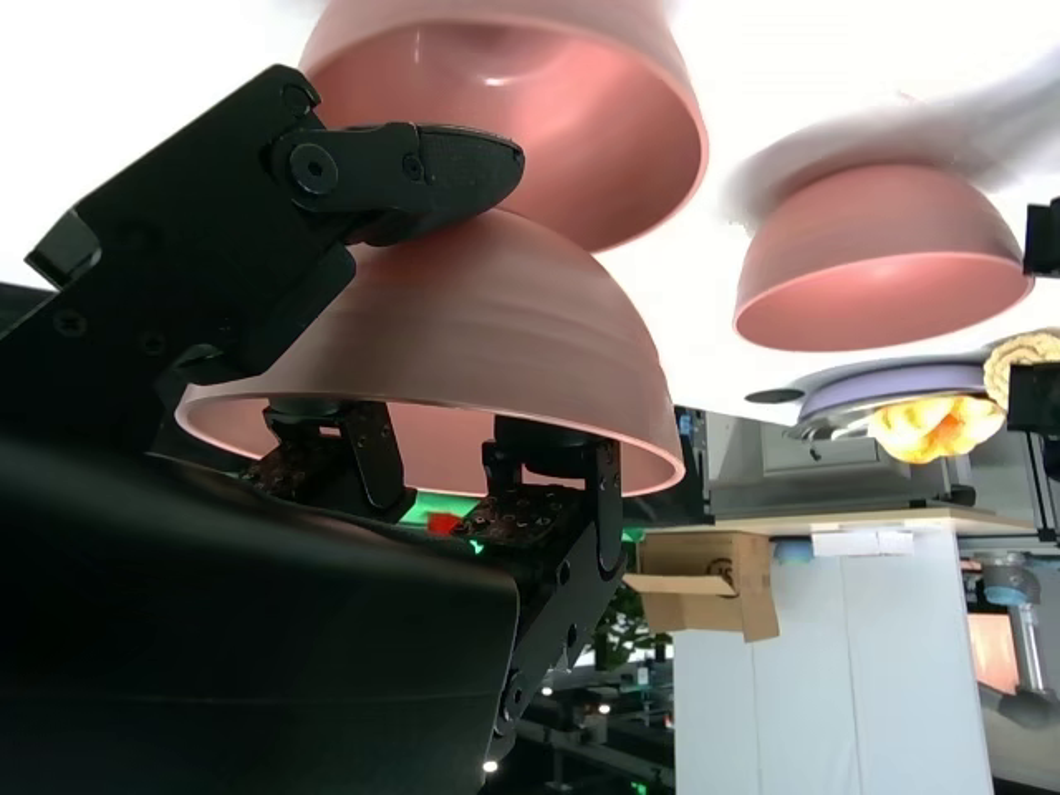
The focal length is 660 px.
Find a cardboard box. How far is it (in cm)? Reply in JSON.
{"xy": [701, 580], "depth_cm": 182.7}
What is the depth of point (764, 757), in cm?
206.7
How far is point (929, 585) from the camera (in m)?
1.760
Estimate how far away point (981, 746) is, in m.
1.660
